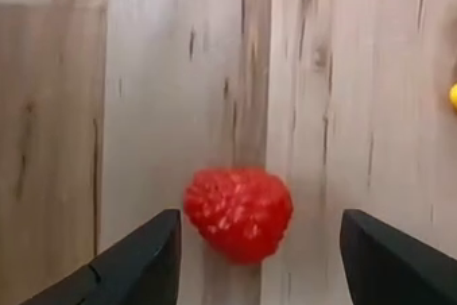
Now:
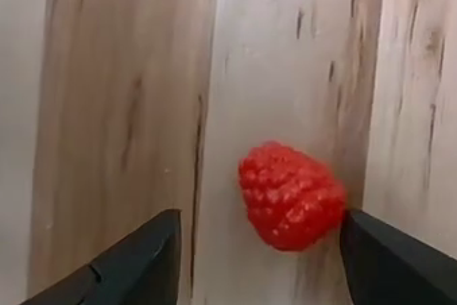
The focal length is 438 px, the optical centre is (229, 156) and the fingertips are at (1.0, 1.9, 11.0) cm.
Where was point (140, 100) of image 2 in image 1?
[33, 127]
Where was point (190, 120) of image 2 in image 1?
[87, 145]
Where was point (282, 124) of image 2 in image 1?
[181, 144]
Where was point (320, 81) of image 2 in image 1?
[215, 99]
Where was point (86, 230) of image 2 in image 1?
out of view
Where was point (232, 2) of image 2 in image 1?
[123, 25]
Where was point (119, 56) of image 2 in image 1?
[7, 84]
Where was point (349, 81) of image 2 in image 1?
[244, 98]
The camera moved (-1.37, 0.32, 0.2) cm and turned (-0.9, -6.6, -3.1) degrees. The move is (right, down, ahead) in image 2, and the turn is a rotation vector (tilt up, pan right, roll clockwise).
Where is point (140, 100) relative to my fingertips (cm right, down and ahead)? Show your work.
Same point in image 1: (33, 127)
Lens distortion: small
Corrected for the turn = (33, 127) rotated by (0.9, 6.6, 3.1) degrees = (93, 113)
Shift in x = 93 − 140 = -47 px
Pixels from centre = 93 − 229 = -136 px
Depth = (focal length × move right − pixels from centre × move ahead) ÷ shift = (438 × (-1.37) − (-136) × 0.2) ÷ (-47) = (-600.06 − (-27.2)) ÷ (-47) = -572.86 ÷ (-47) = 12.2 cm
Right of the camera = (x − centre x) × depth ÷ focal length = (140 − 229) × 12.2 ÷ 438 = -2.5 cm
Down from the camera = (y − centre y) × depth ÷ focal length = (100 − 156) × 12.2 ÷ 438 = -1.6 cm
From the fingertips = (right, down, depth) − fingertips = (-2.5, -1.6, 12.2) − (1.0, 1.9, 11.0) = (-3.5, -3.5, 1.2) cm
If I closed now, would that point be between the fingertips? no
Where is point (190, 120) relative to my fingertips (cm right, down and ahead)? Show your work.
Same point in image 1: (87, 145)
Lens distortion: small
Corrected for the turn = (87, 145) rotated by (0.9, 6.6, 3.1) degrees = (142, 132)
Shift in x = 142 − 190 = -48 px
Pixels from centre = 142 − 229 = -87 px
Depth = (focal length × move right − pixels from centre × move ahead) ÷ shift = (438 × (-1.37) − (-87) × 0.2) ÷ (-48) = (-600.06 − (-17.4)) ÷ (-48) = -582.66 ÷ (-48) = 12.1 cm
Right of the camera = (x − centre x) × depth ÷ focal length = (190 − 229) × 12.1 ÷ 438 = -1.1 cm
Down from the camera = (y − centre y) × depth ÷ focal length = (120 − 156) × 12.1 ÷ 438 = -1.0 cm
From the fingertips = (right, down, depth) − fingertips = (-1.1, -1.0, 12.1) − (1.0, 1.9, 11.0) = (-2.1, -2.9, 1.1) cm
If I closed now, would that point be between the fingertips? no
